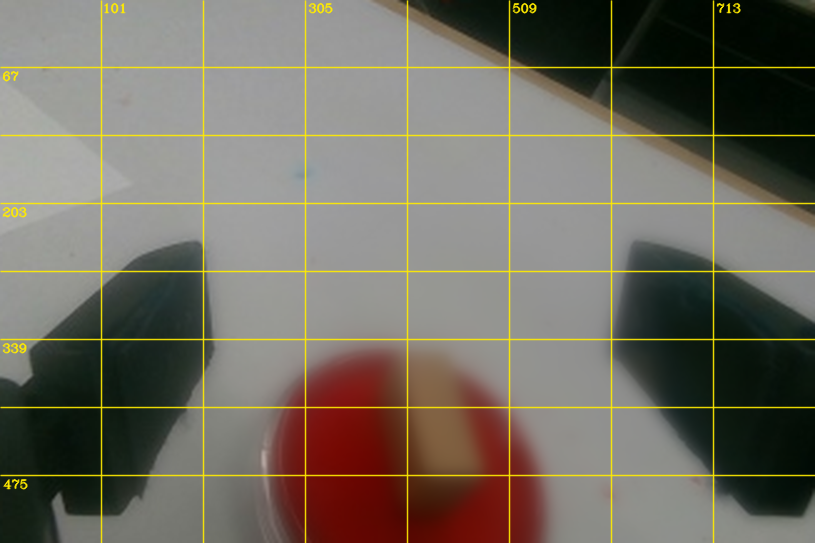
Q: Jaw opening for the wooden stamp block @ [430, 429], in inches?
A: Best guess: 0.9 inches.
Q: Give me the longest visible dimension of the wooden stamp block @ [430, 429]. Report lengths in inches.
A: Estimated 1.6 inches.
